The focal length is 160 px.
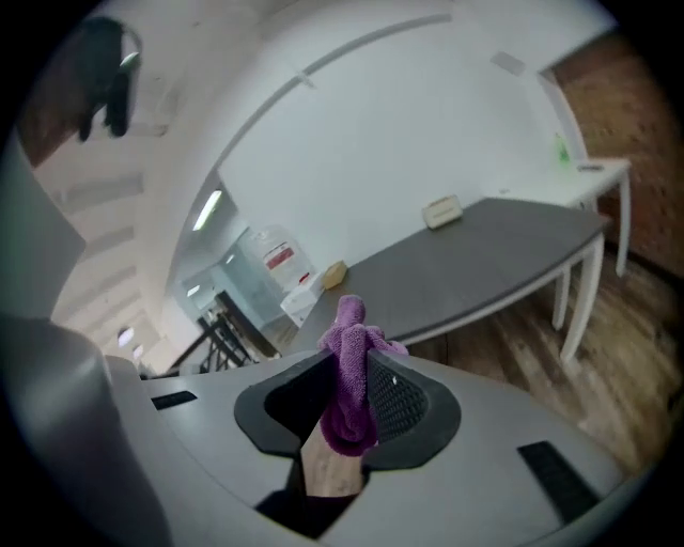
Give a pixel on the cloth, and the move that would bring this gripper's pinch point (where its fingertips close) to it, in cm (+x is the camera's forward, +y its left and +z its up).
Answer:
(350,368), offset (-1.2, -0.8, -0.9)

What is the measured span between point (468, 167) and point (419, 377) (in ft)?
3.838

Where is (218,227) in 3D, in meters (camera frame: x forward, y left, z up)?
(3.054, 2.980, 1.022)

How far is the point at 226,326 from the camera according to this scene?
1669 millimetres

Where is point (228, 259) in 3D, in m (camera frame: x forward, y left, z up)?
(3.547, 3.053, 0.312)

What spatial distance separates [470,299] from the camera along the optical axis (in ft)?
1.016

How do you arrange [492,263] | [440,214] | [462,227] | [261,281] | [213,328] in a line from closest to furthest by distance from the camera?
[492,263], [462,227], [440,214], [213,328], [261,281]

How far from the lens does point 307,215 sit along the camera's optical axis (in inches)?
41.74

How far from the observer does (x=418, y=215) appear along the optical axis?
3.017ft

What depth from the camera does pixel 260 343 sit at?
1.986 m

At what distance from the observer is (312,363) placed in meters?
0.081

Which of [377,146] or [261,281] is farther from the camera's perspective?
[261,281]

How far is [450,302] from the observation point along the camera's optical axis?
0.343 meters

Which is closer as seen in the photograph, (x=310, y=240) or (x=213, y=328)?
(x=310, y=240)

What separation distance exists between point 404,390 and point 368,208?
3.335 ft

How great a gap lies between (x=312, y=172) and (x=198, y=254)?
4231 millimetres

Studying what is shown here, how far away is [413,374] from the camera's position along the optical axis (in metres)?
0.065

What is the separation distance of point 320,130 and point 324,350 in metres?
1.193
